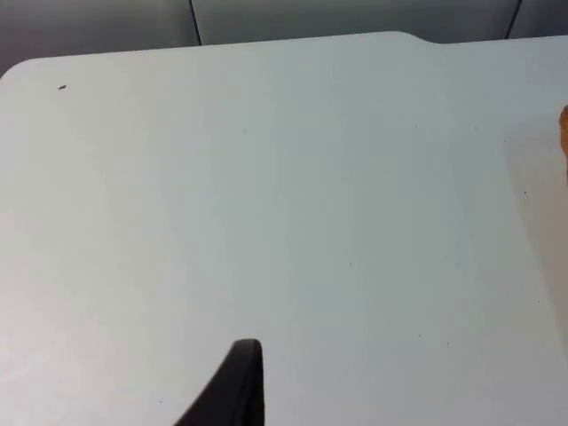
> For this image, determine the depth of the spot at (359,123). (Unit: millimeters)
598
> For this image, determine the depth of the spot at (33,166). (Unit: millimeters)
596
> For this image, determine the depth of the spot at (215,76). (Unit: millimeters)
653
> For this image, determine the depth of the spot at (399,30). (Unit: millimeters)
711
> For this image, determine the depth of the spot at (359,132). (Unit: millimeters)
591
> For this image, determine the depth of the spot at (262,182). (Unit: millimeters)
563
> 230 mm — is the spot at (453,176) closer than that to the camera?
no
